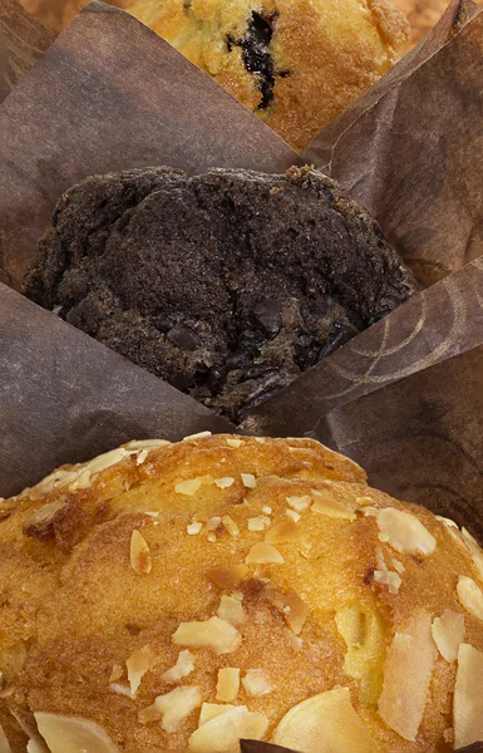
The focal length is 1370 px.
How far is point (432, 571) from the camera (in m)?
0.212
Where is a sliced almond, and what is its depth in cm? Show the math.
Pixel: (408, 677)
Opposite edges: (400, 736), (420, 609)
Size in pixels = √((420 − 400)² + (736 − 609)²) = 129 px
Actual size ≈ 1.9 cm
Distance from the camera = focal length × actual size / size in pixels = 1370 × 1.9 / 129 = 20.2 cm
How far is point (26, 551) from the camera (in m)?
0.217
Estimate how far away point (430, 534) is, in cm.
21.8
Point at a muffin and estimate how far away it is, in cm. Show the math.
Pixel: (217, 276)
Opposite edges: (33, 265), (413, 288)
Size in pixels = √((413 − 33)² + (288 − 265)²) = 381 px
Actual size ≈ 7.6 cm
Distance from the camera = focal length × actual size / size in pixels = 1370 × 7.6 / 381 = 27.3 cm
